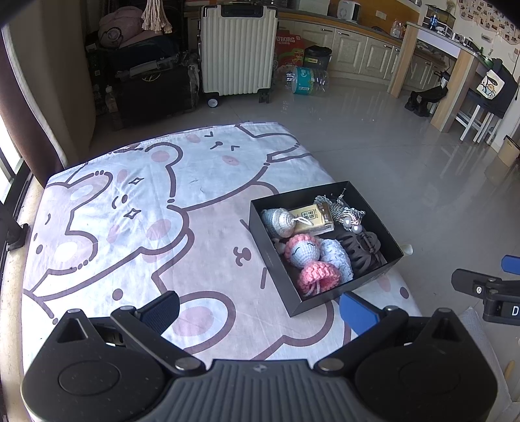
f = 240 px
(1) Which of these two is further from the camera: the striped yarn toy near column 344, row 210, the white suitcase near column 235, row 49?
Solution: white suitcase
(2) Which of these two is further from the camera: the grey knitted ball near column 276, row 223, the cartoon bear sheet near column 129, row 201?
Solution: cartoon bear sheet
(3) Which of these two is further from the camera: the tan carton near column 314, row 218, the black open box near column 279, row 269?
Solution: tan carton
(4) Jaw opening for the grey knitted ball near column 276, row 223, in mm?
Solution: 49
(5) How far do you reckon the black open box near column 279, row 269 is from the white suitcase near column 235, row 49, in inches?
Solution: 42.0
